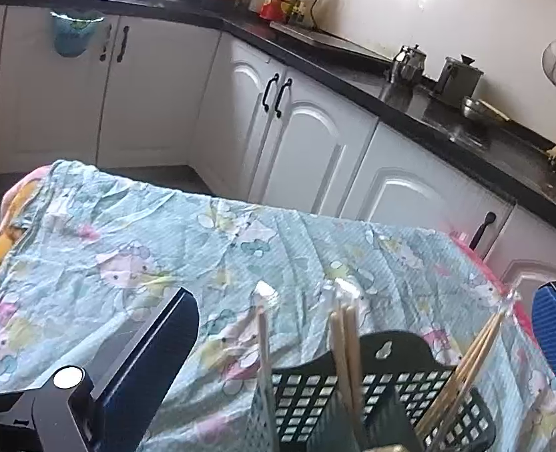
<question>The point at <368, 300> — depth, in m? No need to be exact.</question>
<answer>0.54 m</answer>
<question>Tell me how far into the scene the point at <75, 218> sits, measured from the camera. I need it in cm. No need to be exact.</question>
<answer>50 cm</answer>
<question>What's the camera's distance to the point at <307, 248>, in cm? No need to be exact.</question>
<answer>61 cm</answer>
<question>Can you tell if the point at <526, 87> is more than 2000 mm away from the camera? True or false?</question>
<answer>false</answer>
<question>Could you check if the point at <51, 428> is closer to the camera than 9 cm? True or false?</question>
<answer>true</answer>
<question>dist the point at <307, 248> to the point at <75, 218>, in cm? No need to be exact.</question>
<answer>34 cm</answer>
